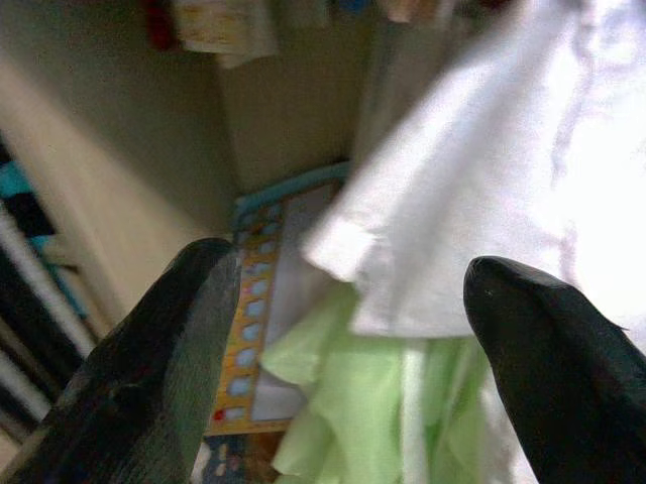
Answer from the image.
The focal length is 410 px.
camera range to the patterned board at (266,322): 56.4 cm
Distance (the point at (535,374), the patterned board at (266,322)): 51.3 cm
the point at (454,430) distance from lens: 30.0 cm
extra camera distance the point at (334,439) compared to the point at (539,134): 16.0 cm
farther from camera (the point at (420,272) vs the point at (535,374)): the point at (420,272)
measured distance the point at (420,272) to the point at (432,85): 9.4 cm
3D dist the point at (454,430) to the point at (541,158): 21.1 cm
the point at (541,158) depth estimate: 18.4 cm
